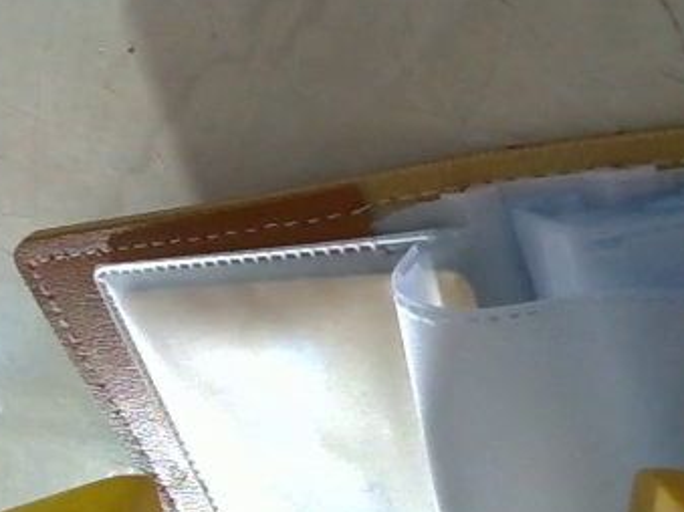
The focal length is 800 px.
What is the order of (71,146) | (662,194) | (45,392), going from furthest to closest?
(45,392) → (71,146) → (662,194)

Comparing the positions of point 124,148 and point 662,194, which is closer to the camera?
point 662,194

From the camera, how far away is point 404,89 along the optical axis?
94 mm

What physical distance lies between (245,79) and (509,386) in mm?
52

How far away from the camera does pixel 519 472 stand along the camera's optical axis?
101 millimetres

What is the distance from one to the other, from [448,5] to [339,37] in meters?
0.015

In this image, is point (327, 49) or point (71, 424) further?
point (71, 424)

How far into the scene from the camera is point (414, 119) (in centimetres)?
9.6

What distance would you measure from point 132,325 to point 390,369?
4.4cm

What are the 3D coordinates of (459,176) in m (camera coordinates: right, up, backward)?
(0.014, 0.009, -0.091)

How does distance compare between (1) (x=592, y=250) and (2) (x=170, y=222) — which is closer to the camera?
(1) (x=592, y=250)

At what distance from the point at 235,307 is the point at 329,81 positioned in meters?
0.037

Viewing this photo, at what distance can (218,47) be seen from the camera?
103 millimetres

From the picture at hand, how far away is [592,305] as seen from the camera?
0.284 feet

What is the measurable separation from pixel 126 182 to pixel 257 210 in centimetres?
3.1

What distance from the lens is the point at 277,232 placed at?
4.13 inches

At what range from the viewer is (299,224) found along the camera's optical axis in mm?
103

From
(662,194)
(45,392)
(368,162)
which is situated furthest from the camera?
(45,392)

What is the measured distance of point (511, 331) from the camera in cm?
9.0

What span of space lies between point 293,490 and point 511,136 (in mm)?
76

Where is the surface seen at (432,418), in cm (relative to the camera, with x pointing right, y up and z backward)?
(1.2, -2.0, -10.0)

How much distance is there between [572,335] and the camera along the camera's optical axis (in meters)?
0.089

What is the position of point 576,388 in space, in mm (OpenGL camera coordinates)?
(27, -15, -92)
